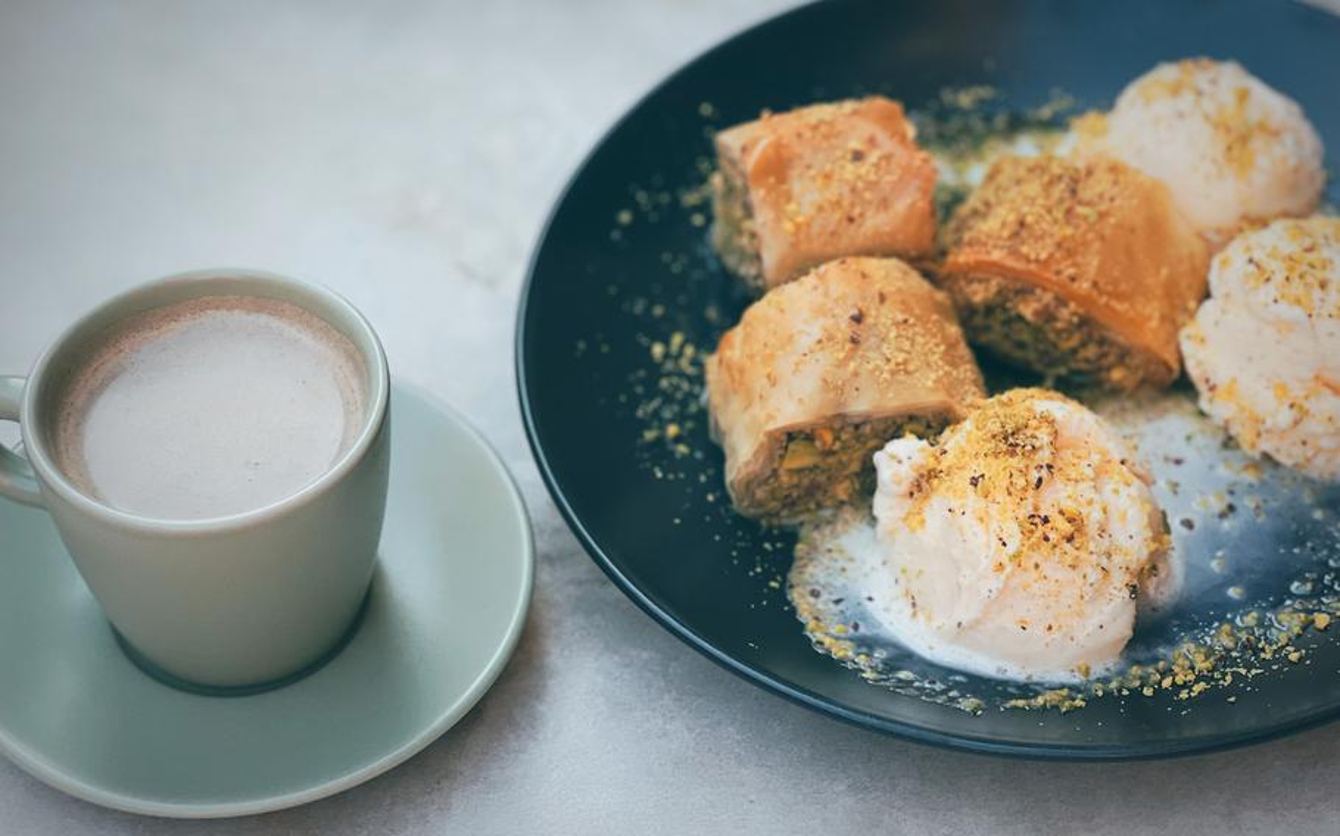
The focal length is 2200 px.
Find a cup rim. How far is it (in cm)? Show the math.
Pixel: (228, 520)
Endpoints: (25, 449), (388, 367)
Apparent size = √((388 − 25)² + (449 − 367)²) = 372 px
True size ≈ 6.3 cm
Distance = focal length × true size ÷ apparent size = 2200 × 6.3 ÷ 372 = 37.3 cm
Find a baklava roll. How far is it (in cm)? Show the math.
Pixel: (834, 384)
Endpoints: (728, 470), (943, 293)
Apparent size = √((943 − 728)² + (470 − 293)²) = 278 px
True size ≈ 5.6 cm
Distance = focal length × true size ÷ apparent size = 2200 × 5.6 ÷ 278 = 44.3 cm
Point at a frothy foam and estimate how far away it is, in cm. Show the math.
Pixel: (208, 408)
Endpoints: (52, 437), (364, 376)
Apparent size = √((364 − 52)² + (437 − 376)²) = 318 px
True size ≈ 5.6 cm
Distance = focal length × true size ÷ apparent size = 2200 × 5.6 ÷ 318 = 38.7 cm
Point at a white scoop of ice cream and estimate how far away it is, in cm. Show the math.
Pixel: (1015, 540)
Endpoints: (882, 543), (1165, 535)
Apparent size = √((1165 − 882)² + (543 − 535)²) = 283 px
True size ≈ 5.3 cm
Distance = focal length × true size ÷ apparent size = 2200 × 5.3 ÷ 283 = 41.2 cm
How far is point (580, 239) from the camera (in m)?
0.48
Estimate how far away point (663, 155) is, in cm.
50.4
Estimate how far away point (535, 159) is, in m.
0.56
